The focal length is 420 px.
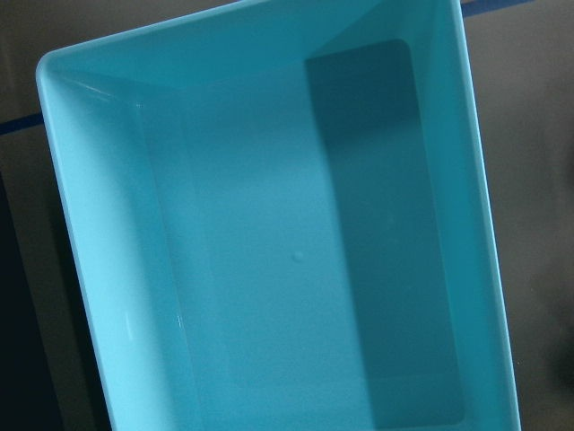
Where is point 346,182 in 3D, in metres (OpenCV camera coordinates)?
(0.046, -0.027, 0.324)

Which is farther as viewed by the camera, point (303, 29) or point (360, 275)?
point (360, 275)

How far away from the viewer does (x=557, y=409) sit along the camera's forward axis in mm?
317

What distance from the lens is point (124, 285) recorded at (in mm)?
296

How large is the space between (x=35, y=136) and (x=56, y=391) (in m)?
0.234

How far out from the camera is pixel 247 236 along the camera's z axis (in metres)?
0.342

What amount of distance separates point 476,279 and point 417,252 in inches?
2.87

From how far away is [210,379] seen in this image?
359 millimetres

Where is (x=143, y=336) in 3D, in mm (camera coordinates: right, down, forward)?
(-107, 88, 309)

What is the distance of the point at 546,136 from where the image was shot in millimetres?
299

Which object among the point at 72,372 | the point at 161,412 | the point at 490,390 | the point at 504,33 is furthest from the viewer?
the point at 72,372

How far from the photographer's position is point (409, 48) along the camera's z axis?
305mm

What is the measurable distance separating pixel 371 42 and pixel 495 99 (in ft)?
0.324

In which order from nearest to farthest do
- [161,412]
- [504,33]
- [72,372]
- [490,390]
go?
[490,390]
[504,33]
[161,412]
[72,372]

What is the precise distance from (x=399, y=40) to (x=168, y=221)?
0.230m

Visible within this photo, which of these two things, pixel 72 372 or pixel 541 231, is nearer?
pixel 541 231

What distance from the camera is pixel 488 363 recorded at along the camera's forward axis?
0.254m

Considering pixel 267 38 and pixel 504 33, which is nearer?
pixel 267 38

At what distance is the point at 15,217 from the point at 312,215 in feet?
0.881

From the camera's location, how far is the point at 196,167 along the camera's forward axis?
34.3 centimetres

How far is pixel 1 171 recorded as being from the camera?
0.373m

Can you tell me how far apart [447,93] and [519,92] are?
8.9 cm

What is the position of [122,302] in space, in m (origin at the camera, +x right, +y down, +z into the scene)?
(-0.115, 0.059, 0.291)
